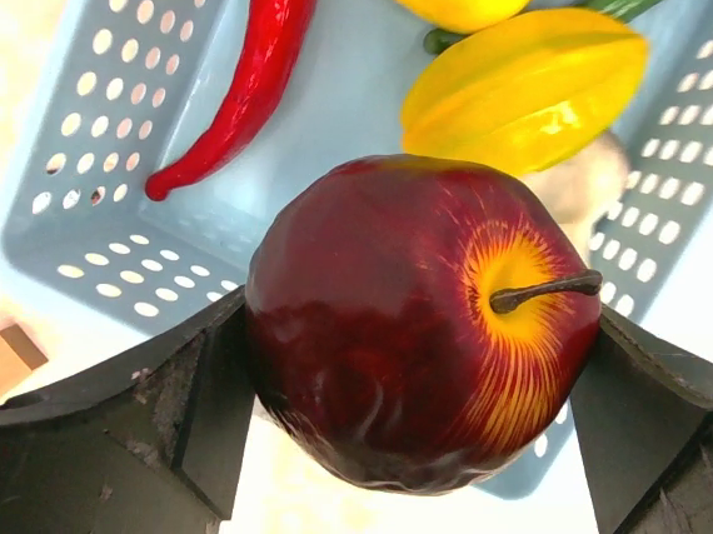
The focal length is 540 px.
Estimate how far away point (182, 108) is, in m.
0.244
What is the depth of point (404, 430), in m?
0.090
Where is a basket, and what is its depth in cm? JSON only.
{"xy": [99, 159], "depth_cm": 20.6}
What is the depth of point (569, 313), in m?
0.106
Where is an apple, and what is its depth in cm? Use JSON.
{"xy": [424, 334], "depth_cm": 8.9}
